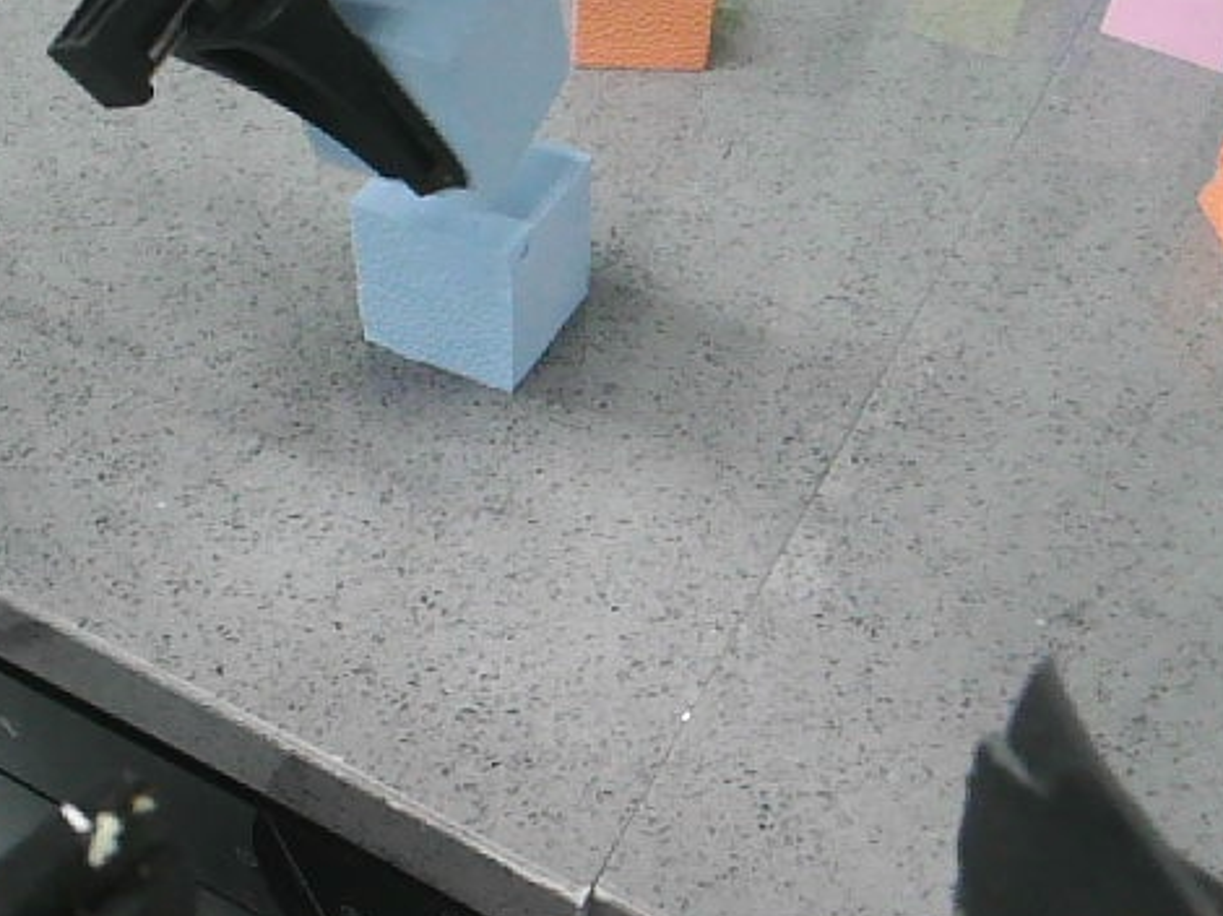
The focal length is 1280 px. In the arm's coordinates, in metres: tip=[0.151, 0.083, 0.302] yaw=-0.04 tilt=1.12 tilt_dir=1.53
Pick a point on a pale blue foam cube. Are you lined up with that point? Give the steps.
Pale blue foam cube: at (448, 16)
Going straight down, the gripper lands: below the image
Gap right in the image ~ -0.028 m
Gap up in the image ~ 0.267 m
Image right, in the arm's axes = (cos(yaw), sin(yaw)) = (cos(-0.04), sin(-0.04)) = (0.999, -0.040)
Image up, in the arm's axes = (-sin(yaw), cos(yaw)) = (0.040, 0.999)
Move = gap right * image right + gap up * image up = -0.028 * (0.999, -0.040) + 0.267 * (0.040, 0.999) = (-0.017, 0.268) m
Goal = tip + move = (0.151, 0.083) + (-0.017, 0.268) = (0.134, 0.351) m
Distance to move = sqrt((-0.017)**2 + 0.268**2) = 0.269 m
Lined up (within 0.02 m)? 0.269 >= 0.02, so no
